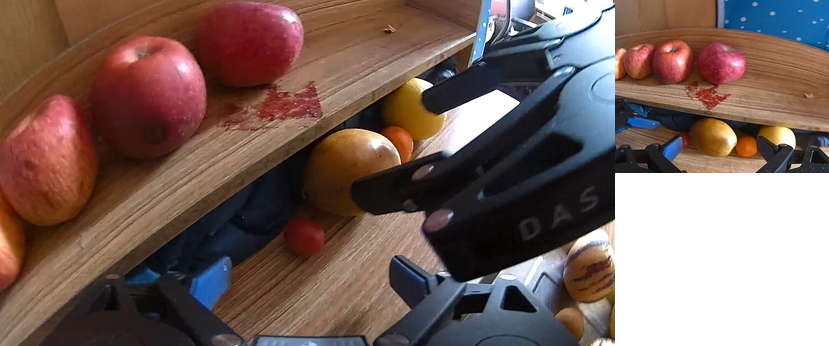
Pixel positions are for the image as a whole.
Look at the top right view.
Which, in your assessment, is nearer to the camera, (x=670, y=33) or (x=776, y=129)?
(x=776, y=129)

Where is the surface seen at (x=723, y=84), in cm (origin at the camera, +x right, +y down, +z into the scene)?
(0.2, -0.3, 21.4)

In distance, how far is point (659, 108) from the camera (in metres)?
0.204

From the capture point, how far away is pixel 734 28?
0.216m

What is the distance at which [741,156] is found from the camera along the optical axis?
0.631 feet

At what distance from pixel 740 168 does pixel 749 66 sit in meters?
0.169

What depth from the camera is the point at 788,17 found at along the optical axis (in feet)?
0.588

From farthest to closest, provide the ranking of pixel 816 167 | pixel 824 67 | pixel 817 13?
pixel 824 67
pixel 817 13
pixel 816 167

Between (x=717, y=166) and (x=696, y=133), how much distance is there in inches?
2.38

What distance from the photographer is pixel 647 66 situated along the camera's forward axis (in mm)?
206

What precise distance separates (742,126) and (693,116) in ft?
0.252

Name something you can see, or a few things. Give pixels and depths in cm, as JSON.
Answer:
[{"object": "lemon", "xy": [777, 134], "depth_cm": 16.9}, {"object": "yellow-orange mango", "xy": [713, 137], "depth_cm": 17.1}, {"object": "red stain", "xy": [707, 95], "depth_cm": 19.6}, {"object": "curved wooden shelf", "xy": [773, 95], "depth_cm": 19.9}, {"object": "wooden wall", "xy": [653, 3], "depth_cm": 20.5}, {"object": "blue dotted panel", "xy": [801, 7], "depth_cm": 16.0}]

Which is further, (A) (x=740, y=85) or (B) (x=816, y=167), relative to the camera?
(A) (x=740, y=85)

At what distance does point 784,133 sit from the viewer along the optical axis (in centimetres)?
16.8

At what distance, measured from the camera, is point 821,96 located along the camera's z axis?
20.1 centimetres

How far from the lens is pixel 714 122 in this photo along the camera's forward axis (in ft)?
0.596

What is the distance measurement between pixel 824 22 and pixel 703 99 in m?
0.235

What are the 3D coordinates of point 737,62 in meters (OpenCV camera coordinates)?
(0.021, -0.033, 0.183)
